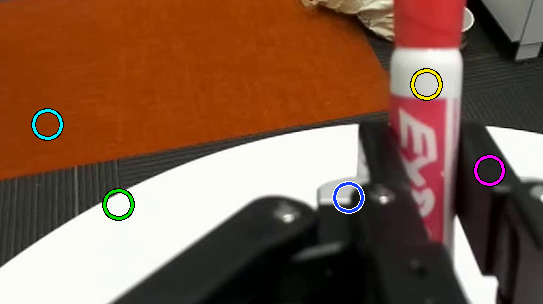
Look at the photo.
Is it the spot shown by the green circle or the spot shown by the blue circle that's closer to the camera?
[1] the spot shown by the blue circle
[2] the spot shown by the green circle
1
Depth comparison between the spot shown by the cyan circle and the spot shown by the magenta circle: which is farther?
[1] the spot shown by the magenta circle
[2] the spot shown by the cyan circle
2
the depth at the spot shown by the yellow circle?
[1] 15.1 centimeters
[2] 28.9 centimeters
1
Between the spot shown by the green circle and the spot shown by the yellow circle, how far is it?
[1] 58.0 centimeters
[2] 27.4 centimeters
2
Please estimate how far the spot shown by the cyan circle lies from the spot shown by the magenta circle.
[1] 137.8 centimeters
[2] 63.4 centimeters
1
